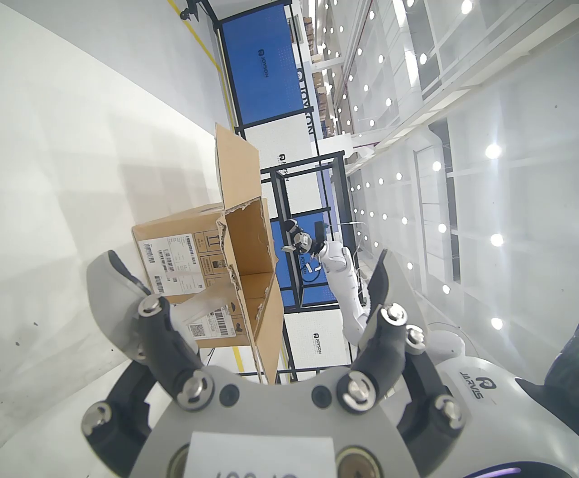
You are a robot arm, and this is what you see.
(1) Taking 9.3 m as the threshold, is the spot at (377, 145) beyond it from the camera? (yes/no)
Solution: No
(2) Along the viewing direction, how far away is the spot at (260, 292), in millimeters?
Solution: ~541 mm
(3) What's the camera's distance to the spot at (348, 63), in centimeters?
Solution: ~457.6 cm
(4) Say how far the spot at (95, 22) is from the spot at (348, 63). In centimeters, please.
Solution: ~519.2 cm
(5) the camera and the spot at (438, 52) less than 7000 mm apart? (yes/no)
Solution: Yes
